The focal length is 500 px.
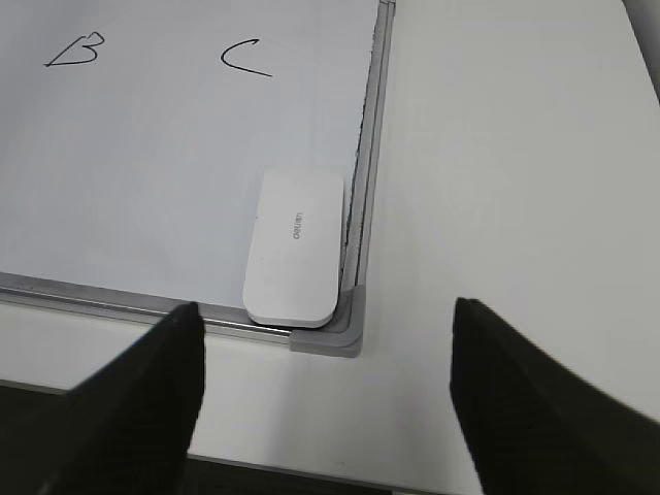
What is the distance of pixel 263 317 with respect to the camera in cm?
32.8

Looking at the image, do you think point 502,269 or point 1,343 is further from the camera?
point 502,269

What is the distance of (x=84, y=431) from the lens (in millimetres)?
70

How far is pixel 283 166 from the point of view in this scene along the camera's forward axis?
426 mm

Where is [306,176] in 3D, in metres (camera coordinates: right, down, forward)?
(-0.021, -0.042, 0.404)

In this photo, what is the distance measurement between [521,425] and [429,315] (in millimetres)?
283

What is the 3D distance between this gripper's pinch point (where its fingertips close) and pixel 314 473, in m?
0.21

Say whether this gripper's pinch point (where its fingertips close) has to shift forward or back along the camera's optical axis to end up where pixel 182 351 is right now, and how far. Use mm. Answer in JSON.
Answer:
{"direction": "back", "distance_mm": 20}

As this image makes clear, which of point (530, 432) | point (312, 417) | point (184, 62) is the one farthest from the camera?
point (184, 62)

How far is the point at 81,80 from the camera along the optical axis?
0.48 m

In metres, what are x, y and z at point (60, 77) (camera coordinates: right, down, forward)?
(-0.255, -0.141, 0.478)

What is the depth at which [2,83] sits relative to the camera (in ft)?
1.54

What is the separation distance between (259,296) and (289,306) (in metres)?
0.02

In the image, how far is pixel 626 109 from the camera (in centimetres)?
49.9

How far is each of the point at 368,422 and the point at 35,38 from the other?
0.49m

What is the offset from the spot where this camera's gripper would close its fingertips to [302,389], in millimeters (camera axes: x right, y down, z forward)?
(-18, 78, 206)

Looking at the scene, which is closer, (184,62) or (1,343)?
(1,343)

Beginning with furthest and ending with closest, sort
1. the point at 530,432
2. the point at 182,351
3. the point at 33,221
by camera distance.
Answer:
the point at 33,221, the point at 182,351, the point at 530,432

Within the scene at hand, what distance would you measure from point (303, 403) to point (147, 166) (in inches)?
9.13

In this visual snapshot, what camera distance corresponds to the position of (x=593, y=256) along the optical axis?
0.40 metres

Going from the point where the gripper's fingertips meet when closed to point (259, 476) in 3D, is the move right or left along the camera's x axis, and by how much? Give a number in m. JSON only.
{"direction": "left", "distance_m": 0.042}

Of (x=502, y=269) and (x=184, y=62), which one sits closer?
(x=502, y=269)

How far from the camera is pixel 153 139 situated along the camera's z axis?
437 mm

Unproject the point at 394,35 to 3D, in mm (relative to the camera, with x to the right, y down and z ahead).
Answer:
(67, -209, 551)

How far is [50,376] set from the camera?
0.32 metres

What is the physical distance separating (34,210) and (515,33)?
0.51 metres

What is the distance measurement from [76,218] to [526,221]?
13.88 inches
